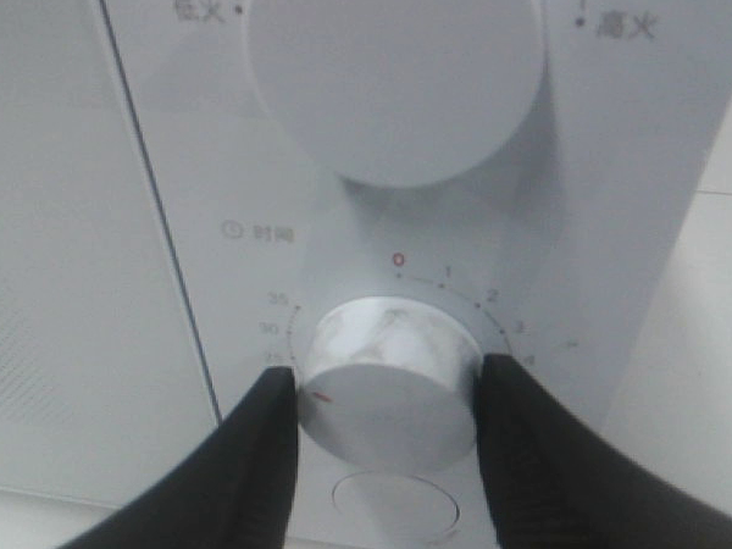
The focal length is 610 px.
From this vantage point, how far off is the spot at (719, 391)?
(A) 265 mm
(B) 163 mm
(A)
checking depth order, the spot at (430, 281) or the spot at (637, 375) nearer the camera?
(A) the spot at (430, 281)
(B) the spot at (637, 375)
(A)
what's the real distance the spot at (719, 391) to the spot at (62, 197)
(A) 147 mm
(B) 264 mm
(B)
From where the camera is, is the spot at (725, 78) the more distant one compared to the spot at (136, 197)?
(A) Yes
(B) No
(B)
